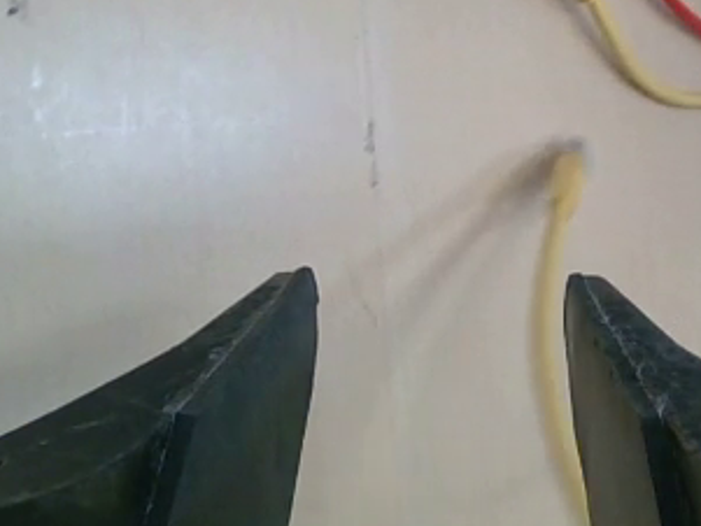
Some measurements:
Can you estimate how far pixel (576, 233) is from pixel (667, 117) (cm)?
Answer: 8.2
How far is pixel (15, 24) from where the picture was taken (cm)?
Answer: 20.9
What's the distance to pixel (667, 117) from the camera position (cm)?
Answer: 37.1
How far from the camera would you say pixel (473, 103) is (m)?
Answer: 0.297
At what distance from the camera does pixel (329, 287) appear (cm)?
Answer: 26.2
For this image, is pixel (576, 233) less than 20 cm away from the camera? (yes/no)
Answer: No.
